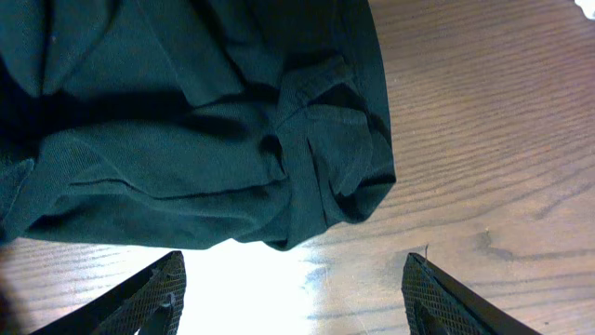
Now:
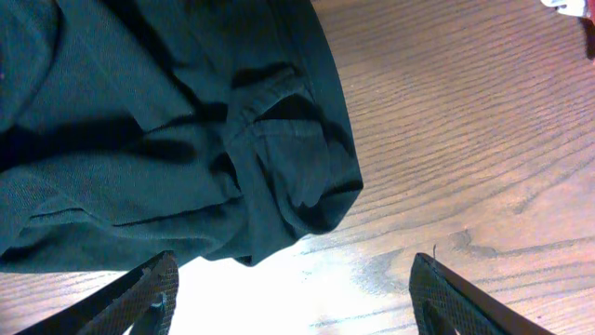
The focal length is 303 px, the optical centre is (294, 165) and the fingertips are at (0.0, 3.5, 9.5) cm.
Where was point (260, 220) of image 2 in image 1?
[302, 203]
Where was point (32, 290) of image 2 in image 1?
[57, 260]
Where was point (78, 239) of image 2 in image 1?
[111, 211]
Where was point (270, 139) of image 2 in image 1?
[320, 123]
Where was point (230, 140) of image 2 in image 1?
[281, 120]
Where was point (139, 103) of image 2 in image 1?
[191, 78]
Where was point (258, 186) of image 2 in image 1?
[305, 169]
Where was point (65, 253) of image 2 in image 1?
[96, 225]
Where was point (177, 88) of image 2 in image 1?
[229, 66]
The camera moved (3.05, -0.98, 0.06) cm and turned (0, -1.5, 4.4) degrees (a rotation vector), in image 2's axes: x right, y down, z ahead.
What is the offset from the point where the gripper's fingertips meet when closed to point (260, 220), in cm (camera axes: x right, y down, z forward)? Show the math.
Match in image 1: (302, 203)
Lens distortion: small
Corrected for the turn = (302, 203) rotated by (0, 1.5, -4.4) degrees = (313, 202)
Disparity in x = 313 - 260 = 53 px
Pixels from centre = 313 - 294 = 19 px
Depth = (focal length · move right - pixels from centre · move ahead) / disparity = (303 · 3.05 - 19 · 0.06) / 53 = (924.15 - 1.14) / 53 = 923.01 / 53 = 17.4 cm
Right of the camera = (x - centre x) · depth / focal length = (260 - 294) · 17.4 / 303 = -2.0 cm
Down from the camera = (y - centre y) · depth / focal length = (220 - 165) · 17.4 / 303 = 3.2 cm
From the fingertips = (right, down, depth) - fingertips = (-2.0, 3.2, 17.4) - (0.0, 3.5, 9.5) = (-2.0, -0.3, 7.9) cm
Between the fingers? no
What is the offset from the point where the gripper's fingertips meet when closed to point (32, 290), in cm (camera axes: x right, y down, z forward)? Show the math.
Match in image 1: (57, 260)
Lens distortion: small
Corrected for the turn = (57, 260) rotated by (0, 1.5, -4.4) degrees = (77, 275)
Disparity in x = 77 - 32 = 45 px
Pixels from centre = 77 - 294 = -217 px
Depth = (focal length · move right - pixels from centre · move ahead) / disparity = (303 · 3.05 - (-217) · 0.06) / 45 = (924.15 - (-13.02)) / 45 = 937.17 / 45 = 20.8 cm
Right of the camera ≈ -18.3 cm
Down from the camera ≈ 8.7 cm
From the fingertips = (right, down, depth) - fingertips = (-18.3, 8.7, 20.8) - (0.0, 3.5, 9.5) = (-18.3, 5.2, 11.3) cm
Between the fingers? no
